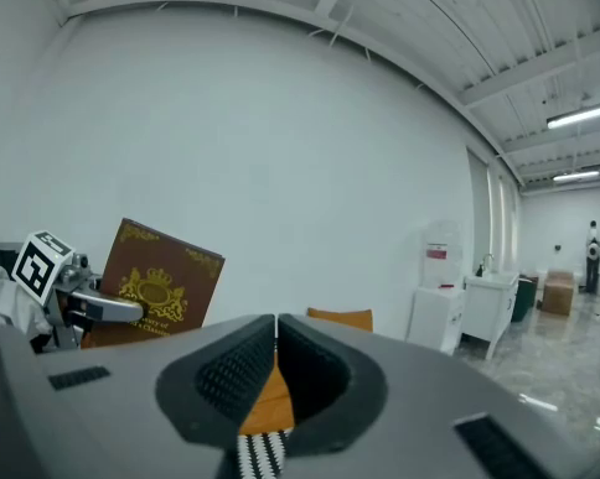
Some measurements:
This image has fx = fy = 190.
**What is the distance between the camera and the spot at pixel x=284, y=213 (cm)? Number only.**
91

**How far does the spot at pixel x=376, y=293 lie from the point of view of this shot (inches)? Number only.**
46

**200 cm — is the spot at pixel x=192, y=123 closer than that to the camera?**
yep

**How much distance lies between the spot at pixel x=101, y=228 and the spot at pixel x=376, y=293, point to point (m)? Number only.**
1.56

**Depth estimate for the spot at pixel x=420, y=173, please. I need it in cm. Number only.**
130

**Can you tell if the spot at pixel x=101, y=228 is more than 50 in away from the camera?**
nope

